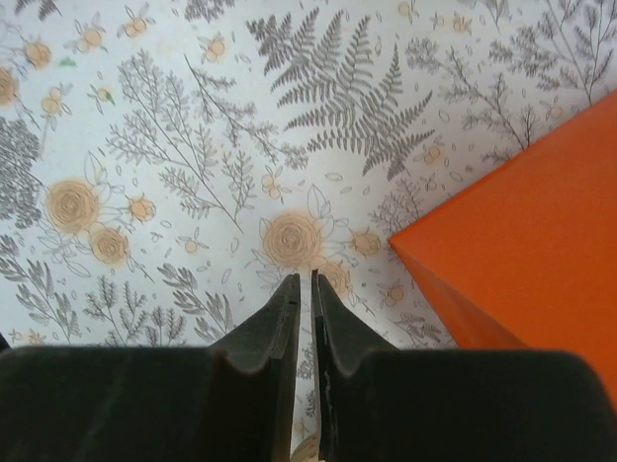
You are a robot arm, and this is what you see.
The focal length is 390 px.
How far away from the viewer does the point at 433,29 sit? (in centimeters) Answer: The depth is 28.2 cm.
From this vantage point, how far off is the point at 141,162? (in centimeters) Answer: 29.4 cm.
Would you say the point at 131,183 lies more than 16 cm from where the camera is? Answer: yes
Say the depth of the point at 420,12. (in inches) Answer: About 11.1 in.
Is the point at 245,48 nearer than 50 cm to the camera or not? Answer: yes
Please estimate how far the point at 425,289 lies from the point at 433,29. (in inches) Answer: ~7.5 in
